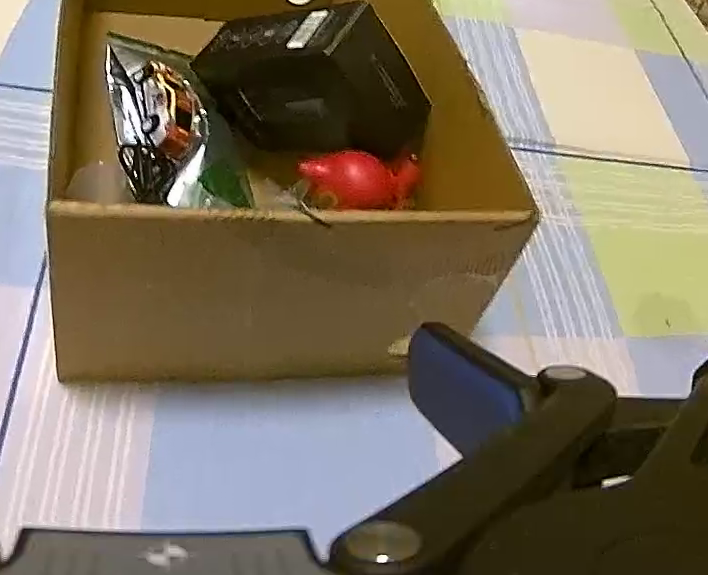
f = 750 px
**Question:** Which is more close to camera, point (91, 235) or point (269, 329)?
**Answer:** point (91, 235)

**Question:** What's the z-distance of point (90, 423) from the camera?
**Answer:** 35 centimetres

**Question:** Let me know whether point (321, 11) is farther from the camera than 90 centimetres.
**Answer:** no

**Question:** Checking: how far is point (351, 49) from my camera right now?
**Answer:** 37 centimetres

